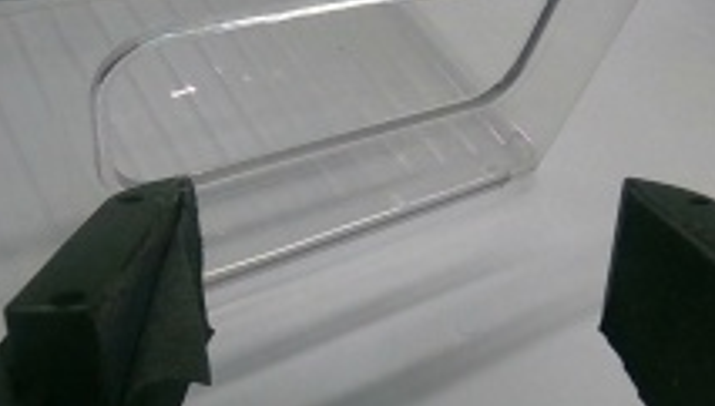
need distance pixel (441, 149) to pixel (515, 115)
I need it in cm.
3.0 cm.
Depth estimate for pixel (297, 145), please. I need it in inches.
7.4 in.
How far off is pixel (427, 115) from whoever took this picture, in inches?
8.0 in.
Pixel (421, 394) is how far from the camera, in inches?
6.0 in.
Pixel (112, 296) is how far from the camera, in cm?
7.5 cm.
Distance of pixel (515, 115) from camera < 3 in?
No.
